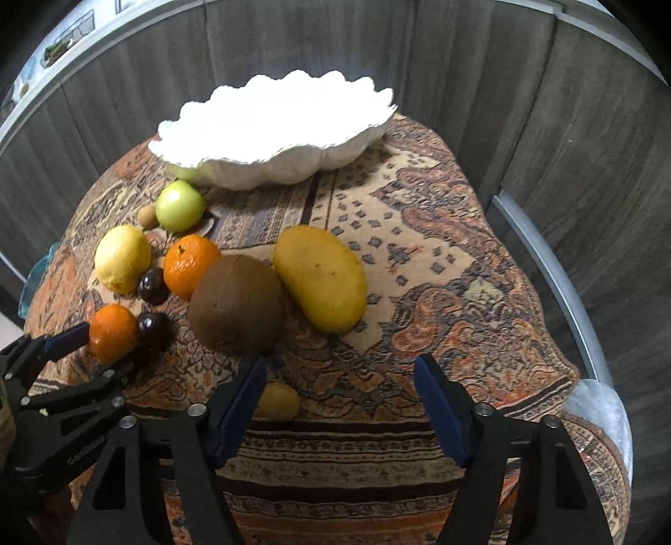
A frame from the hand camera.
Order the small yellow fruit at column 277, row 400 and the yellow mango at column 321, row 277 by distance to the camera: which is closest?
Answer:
The small yellow fruit
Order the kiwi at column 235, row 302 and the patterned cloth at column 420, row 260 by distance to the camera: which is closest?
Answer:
The kiwi
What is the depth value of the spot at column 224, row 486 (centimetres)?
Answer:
10.6 centimetres
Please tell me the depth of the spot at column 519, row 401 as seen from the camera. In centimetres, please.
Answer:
12.9 centimetres
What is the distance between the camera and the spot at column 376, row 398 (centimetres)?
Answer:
13.9 centimetres
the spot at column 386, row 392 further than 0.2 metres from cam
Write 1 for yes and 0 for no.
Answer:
0
